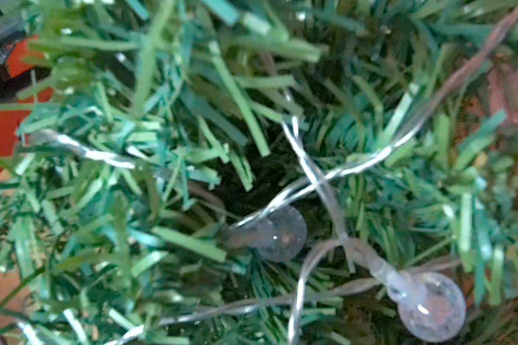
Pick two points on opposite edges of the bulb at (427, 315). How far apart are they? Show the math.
Physical span ~ 1.7 cm
Edge pixels: (425, 272), (429, 342)
Span in the image = sqrt((429 - 425)**2 + (342 - 272)**2) = 70 px
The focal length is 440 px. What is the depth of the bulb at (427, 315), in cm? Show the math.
Depth = focal length * physical span / span in the image = 440 * 1.7 / 70 = 10.7 cm
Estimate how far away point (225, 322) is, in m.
0.122
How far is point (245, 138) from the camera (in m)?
0.094
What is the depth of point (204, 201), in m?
0.102
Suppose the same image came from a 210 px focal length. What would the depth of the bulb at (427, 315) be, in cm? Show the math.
Depth = focal length * physical span / span in the image = 210 * 1.7 / 70 = 5.1 cm
